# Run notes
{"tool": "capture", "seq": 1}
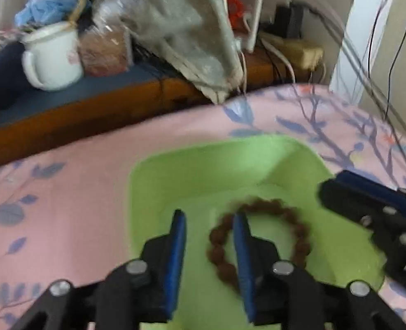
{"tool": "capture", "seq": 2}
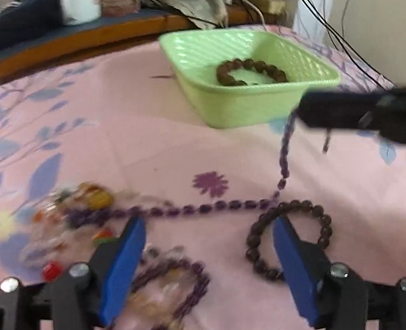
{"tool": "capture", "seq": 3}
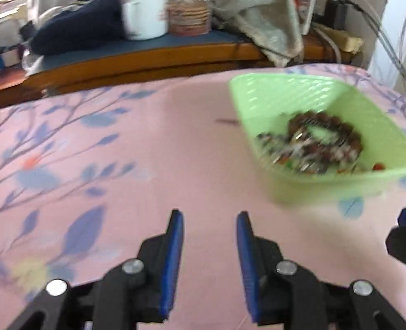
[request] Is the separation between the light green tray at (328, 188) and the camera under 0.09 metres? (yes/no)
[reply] No
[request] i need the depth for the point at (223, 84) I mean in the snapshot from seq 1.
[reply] Seen from the camera, the point at (223, 84) lies at a depth of 0.358 metres.
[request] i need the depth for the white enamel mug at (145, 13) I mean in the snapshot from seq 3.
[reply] The white enamel mug at (145, 13) is at a depth of 0.365 metres.
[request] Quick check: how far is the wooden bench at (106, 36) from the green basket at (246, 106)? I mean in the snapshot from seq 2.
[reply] Taking depth into account, the wooden bench at (106, 36) and the green basket at (246, 106) are 0.322 metres apart.
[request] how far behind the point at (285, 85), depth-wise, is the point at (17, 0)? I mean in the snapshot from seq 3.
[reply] The front-to-back separation from the point at (285, 85) back to the point at (17, 0) is 0.752 metres.
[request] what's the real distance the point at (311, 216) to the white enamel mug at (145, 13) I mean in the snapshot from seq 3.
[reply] The straight-line distance between the point at (311, 216) and the white enamel mug at (145, 13) is 0.391 metres.
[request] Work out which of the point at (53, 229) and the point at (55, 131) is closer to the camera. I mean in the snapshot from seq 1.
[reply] In the depth comparison of the point at (53, 229) and the point at (55, 131), the closer one is the point at (53, 229).
